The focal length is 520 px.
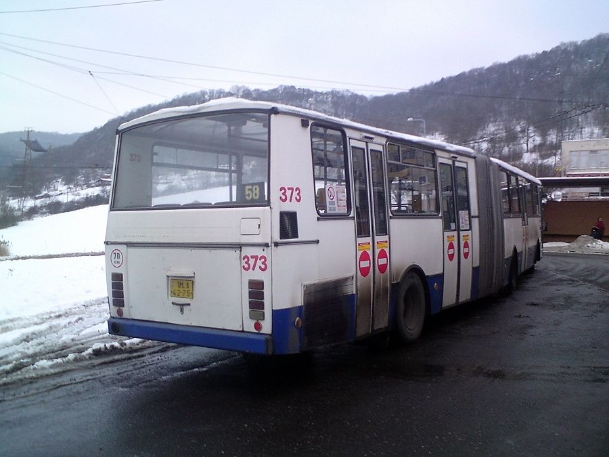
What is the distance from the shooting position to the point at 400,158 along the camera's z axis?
7277 millimetres

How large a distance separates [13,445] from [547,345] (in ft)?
21.5

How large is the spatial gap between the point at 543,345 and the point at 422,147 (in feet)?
10.9

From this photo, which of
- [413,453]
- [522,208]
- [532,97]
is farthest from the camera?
[532,97]

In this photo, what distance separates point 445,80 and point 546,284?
115 ft

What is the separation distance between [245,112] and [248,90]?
61.9ft

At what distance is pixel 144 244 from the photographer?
19.0 ft

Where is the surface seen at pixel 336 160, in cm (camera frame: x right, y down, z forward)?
(36, -77, 590)

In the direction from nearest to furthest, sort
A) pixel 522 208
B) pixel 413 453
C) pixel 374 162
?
pixel 413 453
pixel 374 162
pixel 522 208

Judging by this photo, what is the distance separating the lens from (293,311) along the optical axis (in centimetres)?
507

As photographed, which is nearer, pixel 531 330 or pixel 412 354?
pixel 412 354

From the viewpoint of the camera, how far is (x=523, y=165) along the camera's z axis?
50719 millimetres

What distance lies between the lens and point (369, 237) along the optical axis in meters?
6.31

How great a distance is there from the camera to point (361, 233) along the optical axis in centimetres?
614

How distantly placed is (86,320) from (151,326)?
12.2 feet

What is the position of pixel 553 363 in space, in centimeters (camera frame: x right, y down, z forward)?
(309, 167, 651)

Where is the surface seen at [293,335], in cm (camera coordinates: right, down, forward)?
(-11, 103, 507)

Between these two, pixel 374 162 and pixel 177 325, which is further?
pixel 374 162

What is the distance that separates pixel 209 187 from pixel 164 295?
4.16ft

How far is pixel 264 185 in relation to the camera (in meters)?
5.13

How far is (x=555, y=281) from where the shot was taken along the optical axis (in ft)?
48.0

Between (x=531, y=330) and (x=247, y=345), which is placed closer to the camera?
(x=247, y=345)

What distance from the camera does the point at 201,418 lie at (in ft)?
15.5
